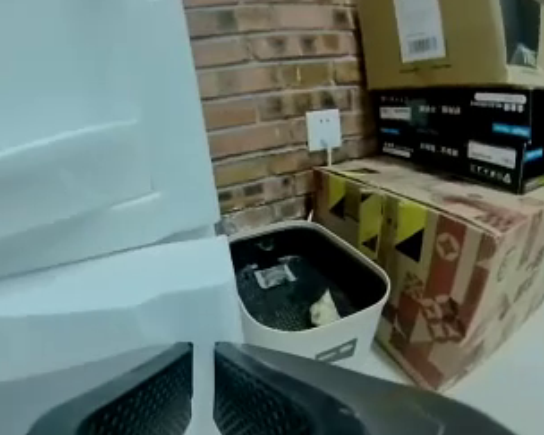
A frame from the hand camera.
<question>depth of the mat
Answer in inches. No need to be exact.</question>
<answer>No mat in view, so I can't say.</answer>
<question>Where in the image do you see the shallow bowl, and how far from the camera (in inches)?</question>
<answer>I can't see the shallow bowl here.</answer>
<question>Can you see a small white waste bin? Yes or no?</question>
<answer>Yes.</answer>
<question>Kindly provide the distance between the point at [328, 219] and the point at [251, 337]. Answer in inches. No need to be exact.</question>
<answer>Close to 14in.</answer>
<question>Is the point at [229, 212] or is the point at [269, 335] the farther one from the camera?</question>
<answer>The point at [229, 212] lies farther out.</answer>
